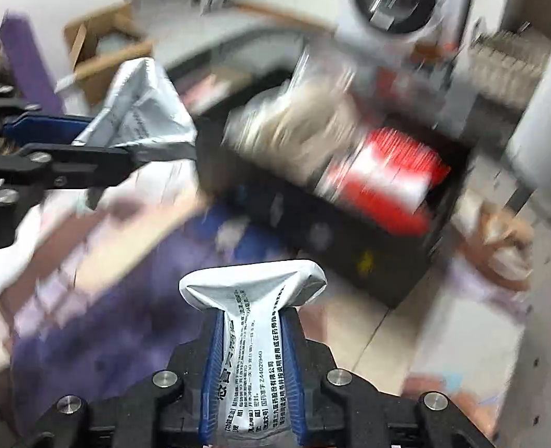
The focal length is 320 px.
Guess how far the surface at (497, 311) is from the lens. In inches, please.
approximately 7.8 in
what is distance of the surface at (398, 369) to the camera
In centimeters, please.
approximately 17.6 cm
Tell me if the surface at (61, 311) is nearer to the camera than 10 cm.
no
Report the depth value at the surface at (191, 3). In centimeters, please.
approximately 194.3 cm
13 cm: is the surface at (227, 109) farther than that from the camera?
yes
